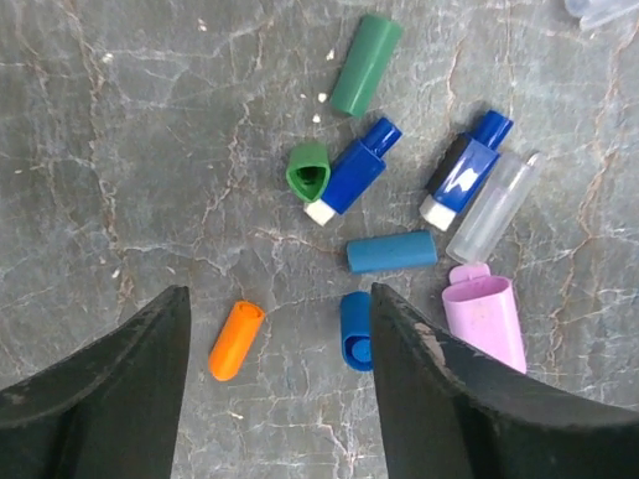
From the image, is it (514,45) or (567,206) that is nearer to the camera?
(514,45)

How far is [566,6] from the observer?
16.5cm

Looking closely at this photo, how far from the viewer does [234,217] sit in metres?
0.193

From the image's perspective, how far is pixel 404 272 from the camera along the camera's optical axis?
7.94 inches

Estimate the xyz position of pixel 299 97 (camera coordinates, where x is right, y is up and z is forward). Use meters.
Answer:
(-0.007, 0.047, 0.177)

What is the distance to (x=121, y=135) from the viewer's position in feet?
0.594

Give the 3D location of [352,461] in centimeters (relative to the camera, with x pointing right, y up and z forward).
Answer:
(1.4, -9.7, 23.6)

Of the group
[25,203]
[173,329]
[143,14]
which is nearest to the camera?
[173,329]

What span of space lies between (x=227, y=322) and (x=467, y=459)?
5.75 inches

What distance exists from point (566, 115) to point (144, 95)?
14.1 centimetres

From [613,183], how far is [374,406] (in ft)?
0.405

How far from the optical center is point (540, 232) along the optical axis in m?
0.196

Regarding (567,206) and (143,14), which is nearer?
(143,14)

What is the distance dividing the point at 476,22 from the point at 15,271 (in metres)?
0.188

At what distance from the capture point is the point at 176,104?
6.98 inches

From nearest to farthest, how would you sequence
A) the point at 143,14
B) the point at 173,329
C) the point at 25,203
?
the point at 173,329 < the point at 143,14 < the point at 25,203

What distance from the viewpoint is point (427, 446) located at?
0.090 m

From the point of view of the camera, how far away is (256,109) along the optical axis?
0.178 metres

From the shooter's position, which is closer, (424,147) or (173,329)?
(173,329)

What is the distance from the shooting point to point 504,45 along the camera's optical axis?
17.2 cm

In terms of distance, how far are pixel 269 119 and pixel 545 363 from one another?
14.3cm

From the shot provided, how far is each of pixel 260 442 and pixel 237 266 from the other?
84 millimetres

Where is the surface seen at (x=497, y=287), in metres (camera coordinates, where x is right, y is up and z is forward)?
(0.061, -0.017, 0.191)
